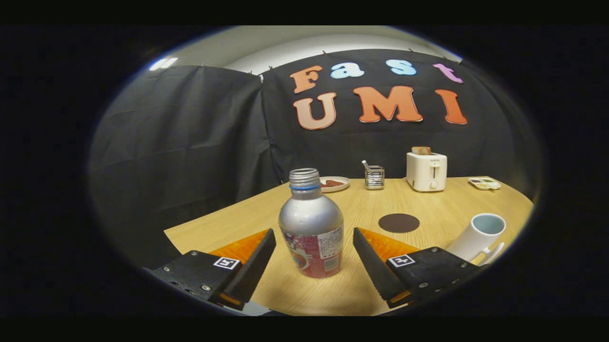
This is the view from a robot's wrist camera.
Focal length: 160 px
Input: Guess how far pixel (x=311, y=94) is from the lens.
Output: Roughly 105.6 cm.
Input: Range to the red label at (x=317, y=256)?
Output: Roughly 16.5 cm.
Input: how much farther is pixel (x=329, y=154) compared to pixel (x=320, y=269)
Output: Roughly 92.8 cm.
